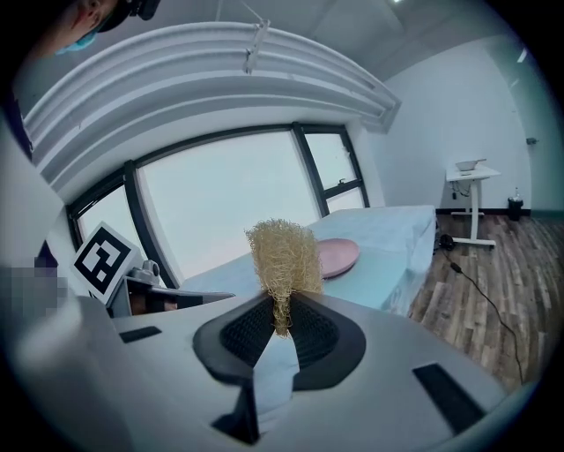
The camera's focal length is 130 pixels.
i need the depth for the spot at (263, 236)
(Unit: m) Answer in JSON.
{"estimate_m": 0.099}
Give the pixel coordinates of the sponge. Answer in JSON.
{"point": [285, 255]}
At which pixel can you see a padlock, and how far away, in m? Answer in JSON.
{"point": null, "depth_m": null}
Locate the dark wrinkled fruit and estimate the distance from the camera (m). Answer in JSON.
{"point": null, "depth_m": null}
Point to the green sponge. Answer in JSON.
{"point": null}
